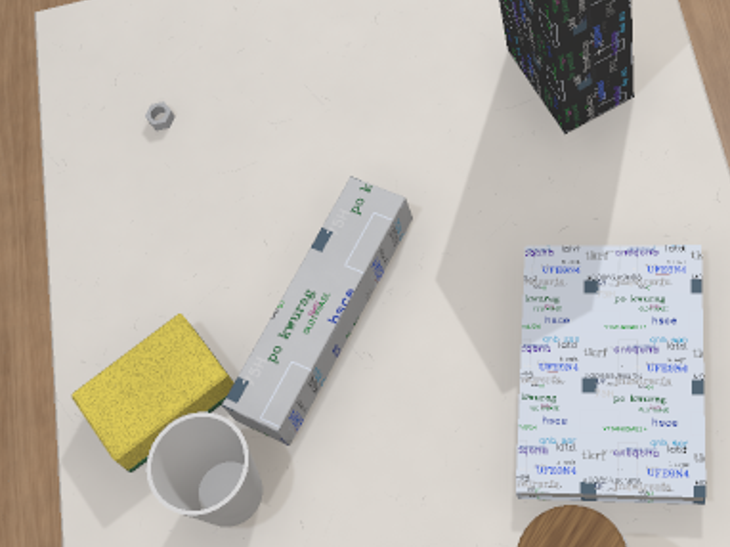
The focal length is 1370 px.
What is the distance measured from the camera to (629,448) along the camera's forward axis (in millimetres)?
911

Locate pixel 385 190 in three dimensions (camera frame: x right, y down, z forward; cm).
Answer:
(1.5, -6.1, 100.6)

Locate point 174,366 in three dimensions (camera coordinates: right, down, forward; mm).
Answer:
(-136, 66, 982)

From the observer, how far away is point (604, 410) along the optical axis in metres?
0.925

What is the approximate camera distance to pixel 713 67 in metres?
2.013

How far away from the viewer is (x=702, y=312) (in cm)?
94.0

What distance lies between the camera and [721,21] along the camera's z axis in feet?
6.698

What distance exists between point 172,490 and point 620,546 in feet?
1.060

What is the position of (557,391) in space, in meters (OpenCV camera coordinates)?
(0.131, 0.080, 0.937)

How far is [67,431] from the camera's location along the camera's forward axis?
39.97 inches

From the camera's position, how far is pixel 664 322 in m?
0.942

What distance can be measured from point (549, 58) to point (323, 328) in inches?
9.70

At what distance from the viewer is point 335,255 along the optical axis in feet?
3.254

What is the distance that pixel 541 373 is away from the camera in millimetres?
944
